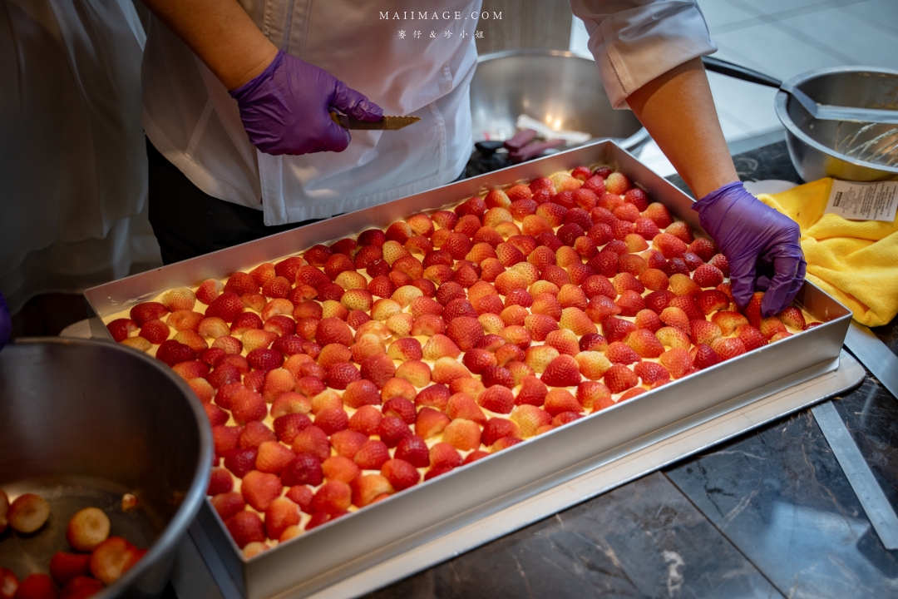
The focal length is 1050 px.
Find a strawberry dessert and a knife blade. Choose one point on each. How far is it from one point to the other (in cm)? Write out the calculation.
Strawberry dessert: pixel (441, 344), depth ≈ 106.4 cm
Knife blade: pixel (373, 124), depth ≈ 111.9 cm
Difference in the image plane ≈ 24.2 cm
Depth difference = 111.9 − 106.4 = 5.5 cm
Total distance = √(difference in the image plane² + depth difference²) = √(24.2² + 5.5²) = 24.8 cm
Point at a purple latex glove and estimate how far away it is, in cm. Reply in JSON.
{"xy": [298, 108], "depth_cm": 106.9}
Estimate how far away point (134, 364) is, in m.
0.900
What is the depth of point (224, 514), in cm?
90.9
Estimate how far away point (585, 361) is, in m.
1.051
